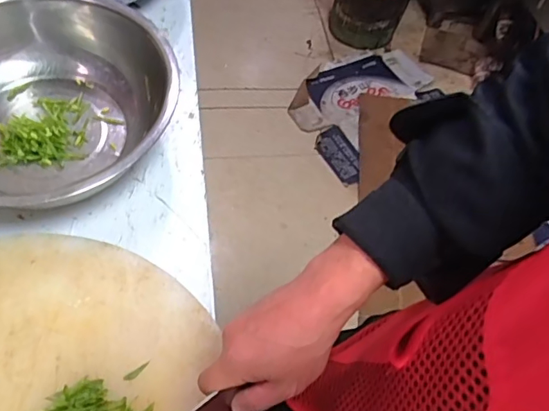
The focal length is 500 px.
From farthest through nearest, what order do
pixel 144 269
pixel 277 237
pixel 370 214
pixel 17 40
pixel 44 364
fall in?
pixel 277 237 → pixel 17 40 → pixel 144 269 → pixel 44 364 → pixel 370 214

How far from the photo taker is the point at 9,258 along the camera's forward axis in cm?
53.2

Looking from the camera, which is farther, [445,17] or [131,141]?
[445,17]

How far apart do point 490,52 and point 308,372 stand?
2.339m

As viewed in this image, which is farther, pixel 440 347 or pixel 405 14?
pixel 405 14

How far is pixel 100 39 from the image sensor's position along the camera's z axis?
2.287 ft

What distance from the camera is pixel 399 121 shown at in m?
0.418

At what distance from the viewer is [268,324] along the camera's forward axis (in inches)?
15.39

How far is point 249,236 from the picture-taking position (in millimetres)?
1642

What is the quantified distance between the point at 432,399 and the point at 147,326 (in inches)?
11.83

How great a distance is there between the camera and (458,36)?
2.416m

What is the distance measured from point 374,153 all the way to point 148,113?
1449mm

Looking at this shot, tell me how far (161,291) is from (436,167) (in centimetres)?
31.8

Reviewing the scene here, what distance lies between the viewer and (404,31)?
2.378 metres

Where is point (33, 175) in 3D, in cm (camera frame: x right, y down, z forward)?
(-32.9, -4.1, 64.9)

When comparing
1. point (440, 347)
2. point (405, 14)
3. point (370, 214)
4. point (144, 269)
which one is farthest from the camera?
point (405, 14)

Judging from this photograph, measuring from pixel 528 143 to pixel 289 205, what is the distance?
4.562 feet

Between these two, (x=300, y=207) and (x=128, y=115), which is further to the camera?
(x=300, y=207)

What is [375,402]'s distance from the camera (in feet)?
1.298

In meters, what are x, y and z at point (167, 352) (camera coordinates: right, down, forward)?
(-0.110, 0.151, 0.505)

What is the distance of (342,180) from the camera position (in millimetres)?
1850

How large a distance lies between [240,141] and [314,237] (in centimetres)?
46.7

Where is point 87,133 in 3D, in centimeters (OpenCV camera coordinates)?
(-27.1, -10.4, 69.8)
